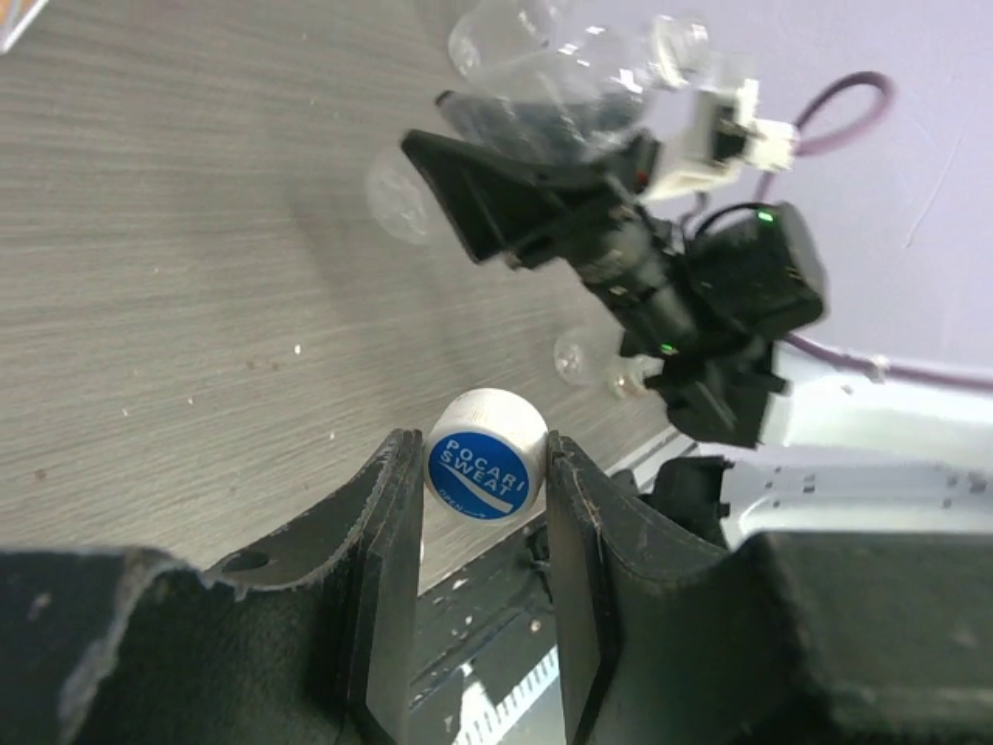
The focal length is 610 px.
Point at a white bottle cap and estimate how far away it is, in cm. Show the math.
Pixel: (484, 464)
Opposite edges: (479, 519), (490, 389)
Apparent size = sqrt((490 - 479)^2 + (519 - 389)^2) = 130 px
Physical size: about 3.1 cm
Depth = focal length * physical size / apparent size = 610 * 3.1 / 130 = 14.5 cm
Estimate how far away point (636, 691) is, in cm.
6.4
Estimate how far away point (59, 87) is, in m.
0.33
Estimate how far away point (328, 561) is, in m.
0.07
